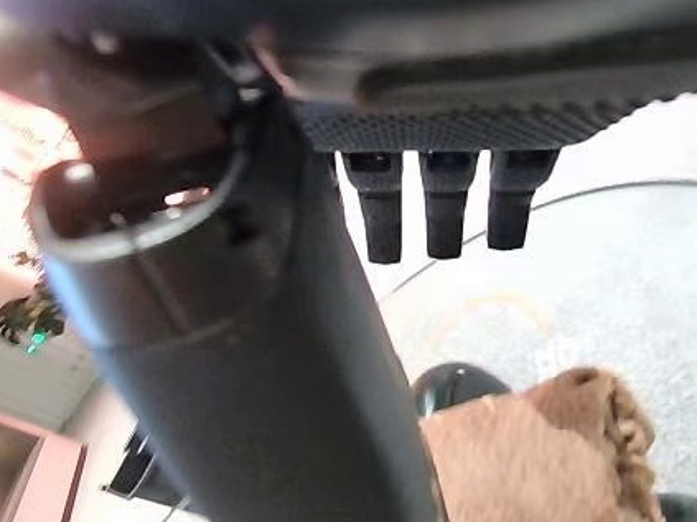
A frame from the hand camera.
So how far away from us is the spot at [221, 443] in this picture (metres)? The camera is 0.066 m from the spot at [221, 443].
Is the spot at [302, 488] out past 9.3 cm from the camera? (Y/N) N
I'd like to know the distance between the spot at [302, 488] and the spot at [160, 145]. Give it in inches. That's roughly 2.0 in.
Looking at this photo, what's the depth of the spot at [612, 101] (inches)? I'd say 2.3 in.
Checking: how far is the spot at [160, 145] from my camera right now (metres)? Somewhere near 0.056 m.
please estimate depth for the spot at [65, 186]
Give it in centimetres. 5.8 cm.
